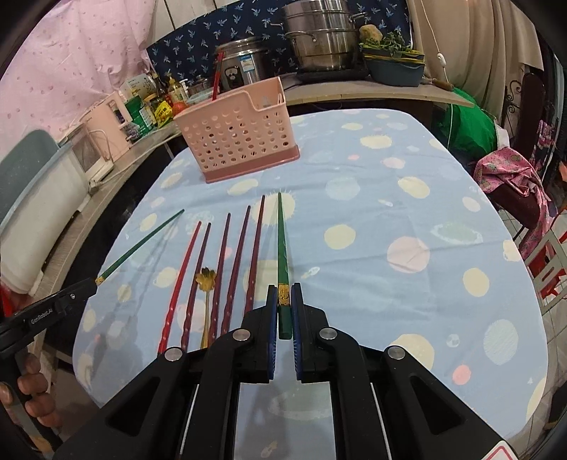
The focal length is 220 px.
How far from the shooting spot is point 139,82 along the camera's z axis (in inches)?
31.01

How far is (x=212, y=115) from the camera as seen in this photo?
0.294m

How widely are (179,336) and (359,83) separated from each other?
0.867 m

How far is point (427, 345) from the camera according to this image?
0.468 ft

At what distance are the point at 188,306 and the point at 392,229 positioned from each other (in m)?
0.249

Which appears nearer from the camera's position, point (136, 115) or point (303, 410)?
point (303, 410)

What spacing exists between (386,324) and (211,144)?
360 millimetres

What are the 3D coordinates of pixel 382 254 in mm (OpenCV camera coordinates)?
(101, 18, 211)

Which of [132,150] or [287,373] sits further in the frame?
[132,150]

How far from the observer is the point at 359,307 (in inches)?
7.25

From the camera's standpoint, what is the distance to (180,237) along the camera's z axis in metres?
0.311

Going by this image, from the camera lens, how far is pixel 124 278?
0.285 metres

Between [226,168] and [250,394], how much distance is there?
34.9 centimetres

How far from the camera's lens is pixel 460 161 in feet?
2.281

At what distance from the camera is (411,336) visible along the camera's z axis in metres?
0.153

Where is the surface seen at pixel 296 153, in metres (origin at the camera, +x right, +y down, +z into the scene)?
(0.019, -0.148, 0.368)

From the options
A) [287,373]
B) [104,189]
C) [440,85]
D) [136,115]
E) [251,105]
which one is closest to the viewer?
[287,373]

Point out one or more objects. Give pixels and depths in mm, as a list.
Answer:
- rice cooker (245, 60): 671 mm
- red chopstick (216, 76): 295 mm
